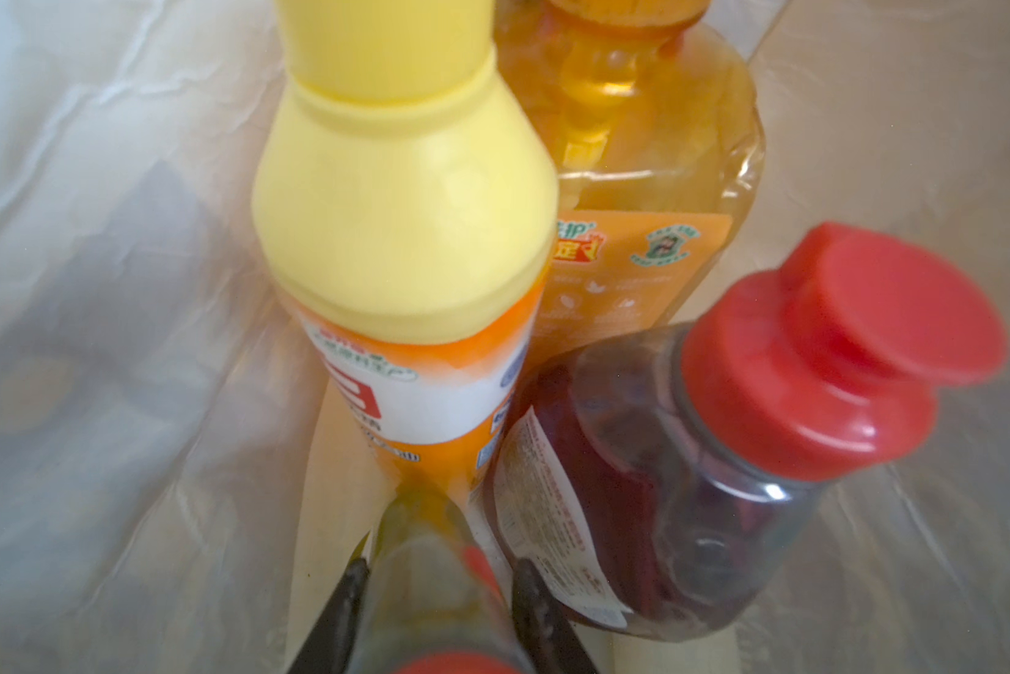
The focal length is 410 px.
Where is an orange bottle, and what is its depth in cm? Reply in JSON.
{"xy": [631, 86], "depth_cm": 8.5}
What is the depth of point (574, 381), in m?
0.111
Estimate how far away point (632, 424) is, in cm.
8.8
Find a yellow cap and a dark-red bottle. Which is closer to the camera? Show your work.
Yellow cap: at (374, 48), depth: about 4.4 cm
Dark-red bottle: at (680, 440), depth: about 7.4 cm
Depths: 4.4 < 7.4
Closer: yellow cap
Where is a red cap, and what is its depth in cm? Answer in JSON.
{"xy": [823, 351], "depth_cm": 5.1}
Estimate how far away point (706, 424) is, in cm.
6.5
